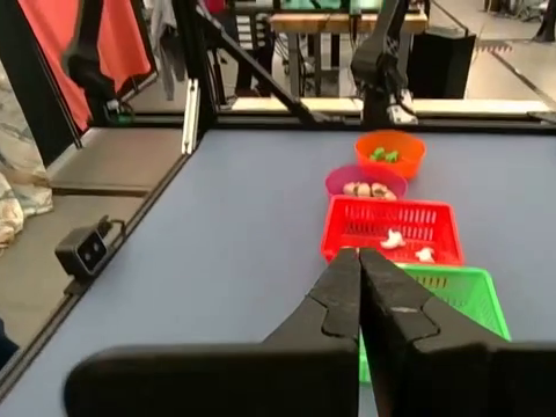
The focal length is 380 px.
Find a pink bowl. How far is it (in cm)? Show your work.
Position in the image: (348, 174)
Edge pixels: (326, 180), (405, 182)
Size in the image = √((405 - 326)² + (182 - 180)²) = 79 px
Actual size ≈ 11.8 cm
Depth = focal length × actual size / size in the image = 380 × 11.8 / 79 = 56.8 cm
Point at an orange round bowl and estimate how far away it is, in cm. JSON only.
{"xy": [396, 140], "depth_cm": 66.8}
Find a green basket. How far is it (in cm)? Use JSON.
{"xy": [461, 285], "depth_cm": 38.4}
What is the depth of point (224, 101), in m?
0.853
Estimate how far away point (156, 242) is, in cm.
51.3
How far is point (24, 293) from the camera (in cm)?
159.5
